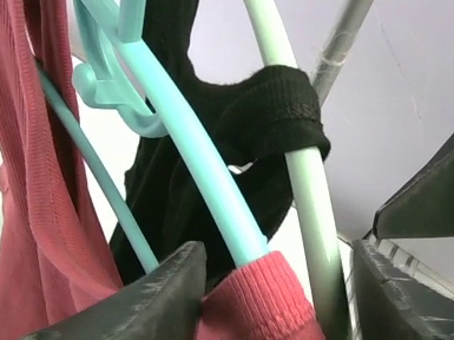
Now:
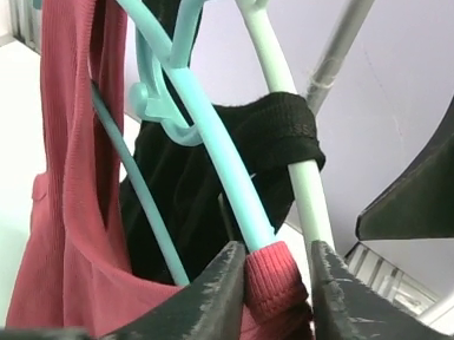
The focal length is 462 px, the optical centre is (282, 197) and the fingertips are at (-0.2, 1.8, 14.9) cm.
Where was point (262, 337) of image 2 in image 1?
out of view
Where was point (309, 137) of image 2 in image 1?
[311, 120]
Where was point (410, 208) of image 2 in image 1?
[435, 203]
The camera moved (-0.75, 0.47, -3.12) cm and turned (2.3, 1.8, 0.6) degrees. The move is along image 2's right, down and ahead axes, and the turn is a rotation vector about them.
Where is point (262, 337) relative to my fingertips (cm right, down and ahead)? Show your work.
In image 1: out of view, so can't triangulate
Depth ~ 14.2 cm
Right of the camera = (x - centre x) * depth / focal length = (262 - 282) * 14.2 / 462 = -0.6 cm
Down from the camera = (y - centre y) * depth / focal length = (337 - 197) * 14.2 / 462 = 4.3 cm
From the fingertips = (right, down, depth) - fingertips = (-0.6, 4.3, 14.2) - (-0.2, 1.8, 14.9) = (-0.4, 2.5, -0.7) cm
Would closing now pinch that exact spot? maybe
